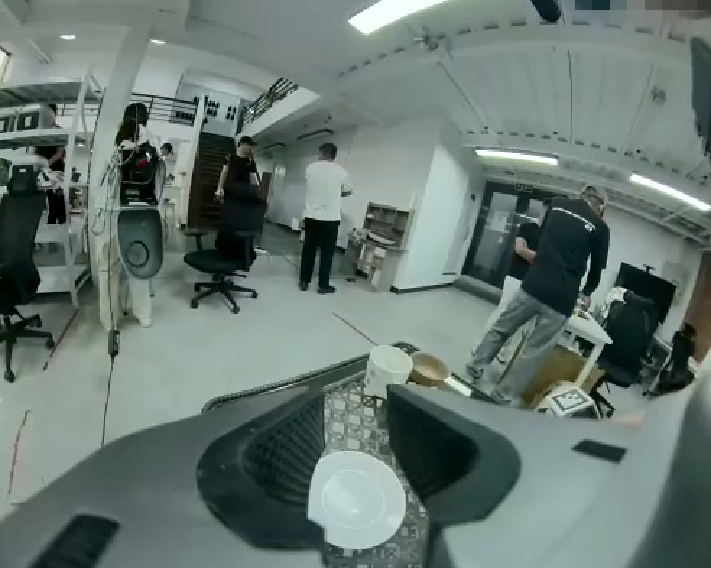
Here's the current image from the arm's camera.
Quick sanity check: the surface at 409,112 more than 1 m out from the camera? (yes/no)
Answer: yes
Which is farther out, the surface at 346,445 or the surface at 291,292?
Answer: the surface at 291,292
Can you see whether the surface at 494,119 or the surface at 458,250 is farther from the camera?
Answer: the surface at 458,250
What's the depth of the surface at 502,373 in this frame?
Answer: around 1.73 m
